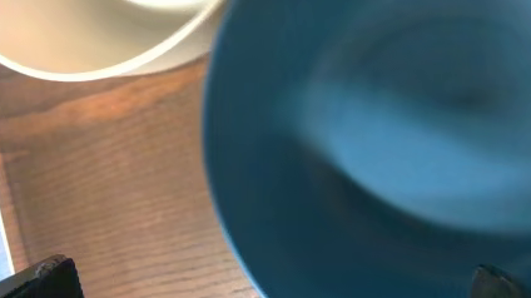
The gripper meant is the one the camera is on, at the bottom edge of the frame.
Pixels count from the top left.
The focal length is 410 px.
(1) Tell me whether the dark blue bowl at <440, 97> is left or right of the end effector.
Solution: right
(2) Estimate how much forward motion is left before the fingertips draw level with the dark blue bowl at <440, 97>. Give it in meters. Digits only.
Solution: 0.10
